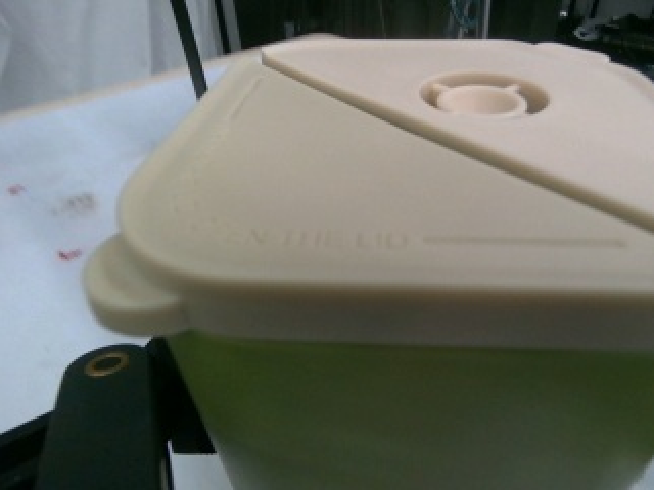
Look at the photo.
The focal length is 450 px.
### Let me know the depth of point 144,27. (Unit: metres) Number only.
1.48

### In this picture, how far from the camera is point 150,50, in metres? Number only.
1.51

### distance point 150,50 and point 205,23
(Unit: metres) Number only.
0.27

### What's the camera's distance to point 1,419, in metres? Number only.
0.18

